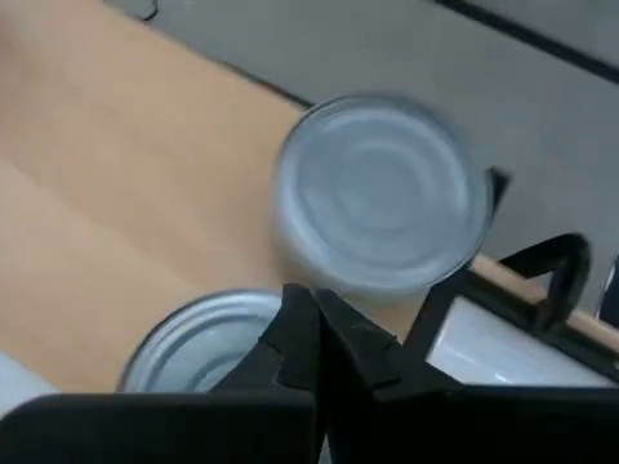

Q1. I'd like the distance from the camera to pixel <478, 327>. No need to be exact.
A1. around 15 inches

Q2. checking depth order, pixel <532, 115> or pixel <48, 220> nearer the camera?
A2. pixel <48, 220>

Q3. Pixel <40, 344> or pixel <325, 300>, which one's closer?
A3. pixel <325, 300>

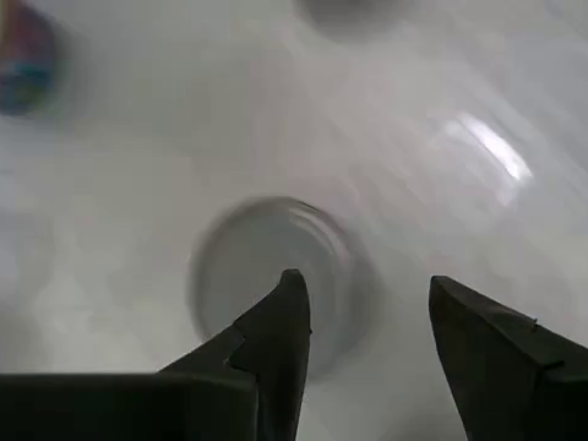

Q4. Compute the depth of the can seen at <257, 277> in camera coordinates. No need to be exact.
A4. around 7 inches

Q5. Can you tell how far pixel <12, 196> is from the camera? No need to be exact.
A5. around 12 inches

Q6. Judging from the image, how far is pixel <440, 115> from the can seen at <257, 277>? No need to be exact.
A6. around 5 inches

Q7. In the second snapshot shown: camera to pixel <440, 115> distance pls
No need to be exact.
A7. around 8 inches

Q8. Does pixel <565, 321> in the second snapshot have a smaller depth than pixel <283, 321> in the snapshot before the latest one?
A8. nope

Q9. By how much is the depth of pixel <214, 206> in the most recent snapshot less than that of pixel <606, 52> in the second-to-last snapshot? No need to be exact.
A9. 47 inches

